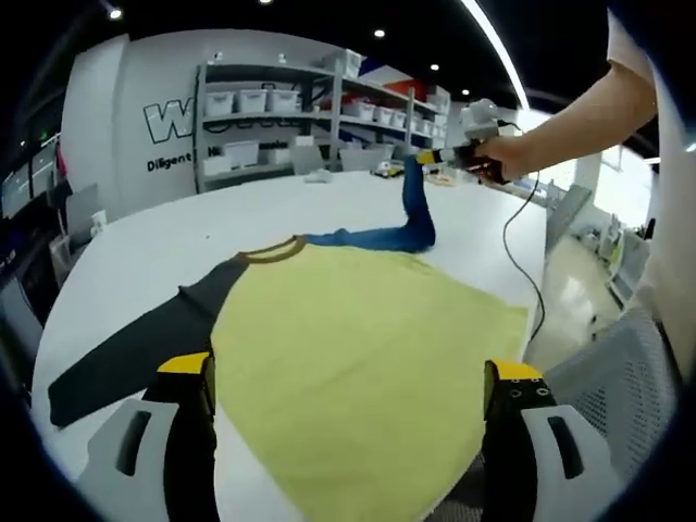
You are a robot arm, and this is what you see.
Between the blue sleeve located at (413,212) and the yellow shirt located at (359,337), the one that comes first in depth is the yellow shirt.
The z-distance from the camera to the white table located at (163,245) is 412 mm.
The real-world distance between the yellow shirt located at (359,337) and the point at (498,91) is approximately 6459 mm.
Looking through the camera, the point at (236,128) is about 2103 mm away.
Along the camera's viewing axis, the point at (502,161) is 301 mm out.
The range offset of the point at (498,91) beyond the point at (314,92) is 1108 mm.
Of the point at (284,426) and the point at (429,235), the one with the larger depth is the point at (429,235).
